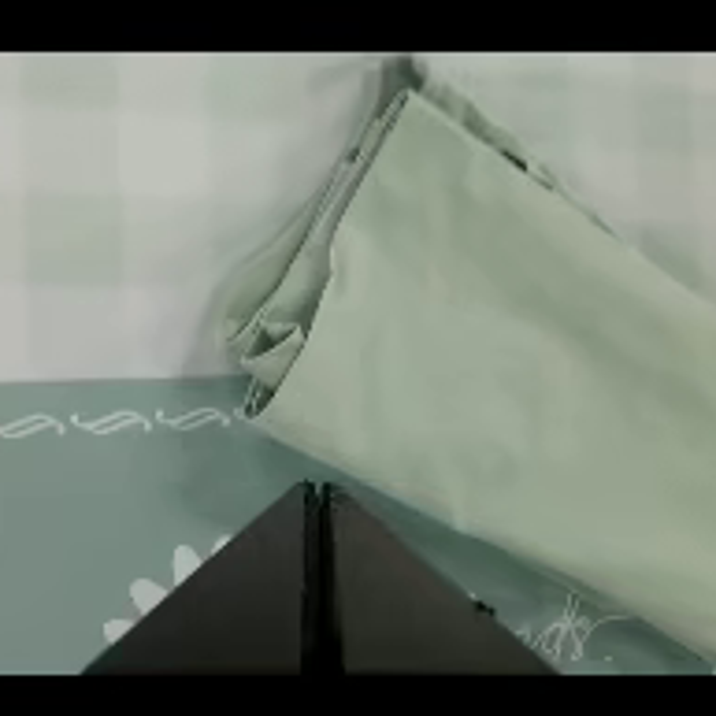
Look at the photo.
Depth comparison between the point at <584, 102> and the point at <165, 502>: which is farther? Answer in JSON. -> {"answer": "point at <584, 102>"}
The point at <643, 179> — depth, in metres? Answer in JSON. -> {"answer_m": 0.487}
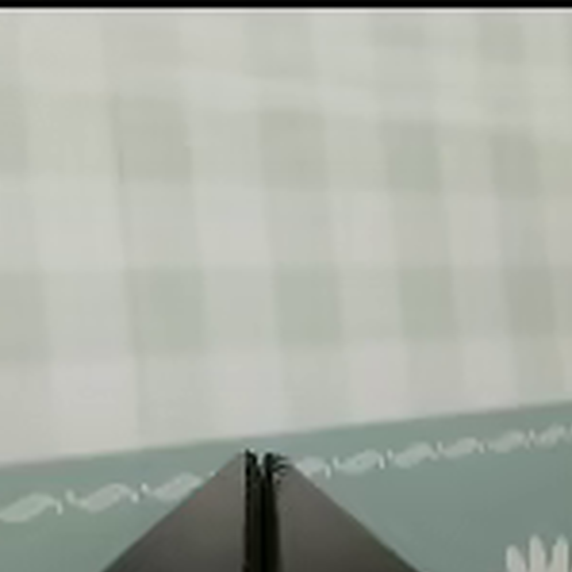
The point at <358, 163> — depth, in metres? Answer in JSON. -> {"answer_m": 0.495}
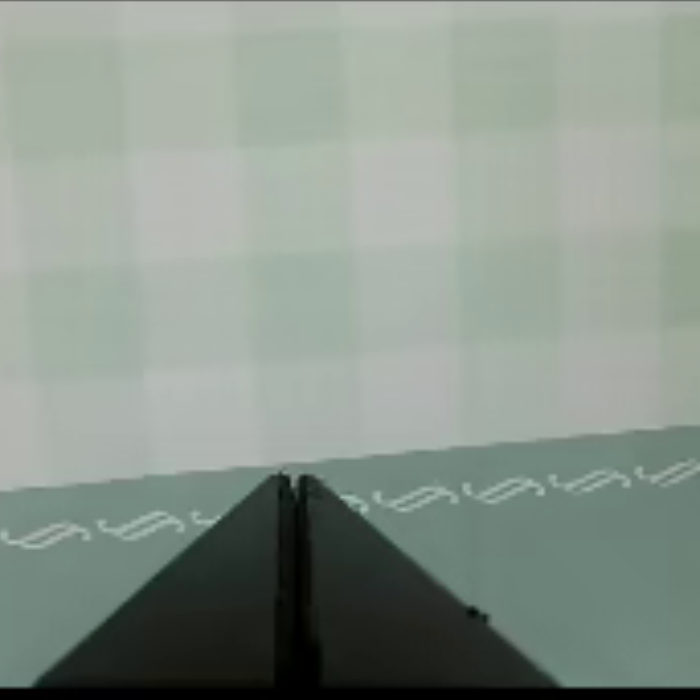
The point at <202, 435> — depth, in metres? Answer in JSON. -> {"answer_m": 0.365}
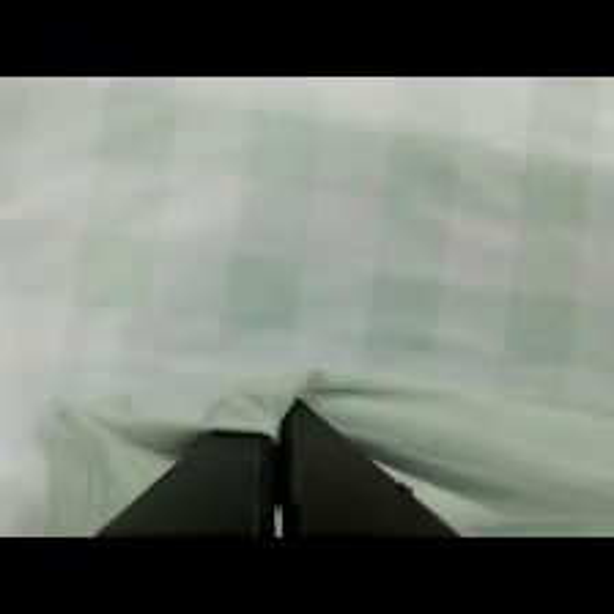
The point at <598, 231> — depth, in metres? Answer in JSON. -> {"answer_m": 0.367}
